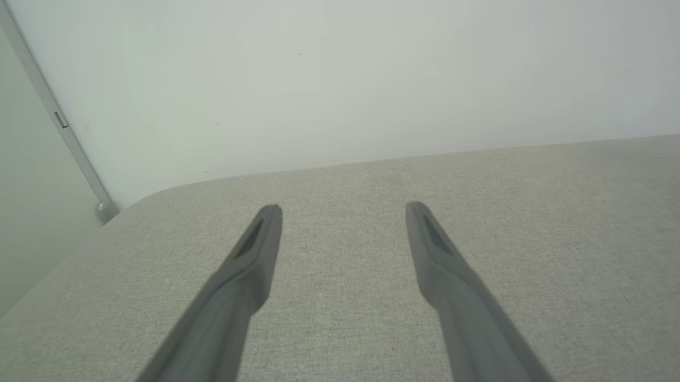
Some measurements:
The real-world distance between pixel [496, 356] and pixel [641, 379] is approximately 0.211 metres.
As the crow flies, pixel [163, 80] to pixel [561, 331] is 0.763 metres.
Comparing pixel [551, 306] with pixel [151, 200], the object at greater depth is pixel [151, 200].
Comparing pixel [163, 80] with pixel [561, 331], the object at greater depth is pixel [163, 80].
The picture puts pixel [233, 131] at a depth of 0.702 metres.
The distance between the lens and pixel [641, 379] is 0.171 metres.
From the viewpoint of this photo, pixel [496, 356] is 0.056 metres away.
Going straight from pixel [233, 131] to pixel [551, 306] covers 0.657 metres.
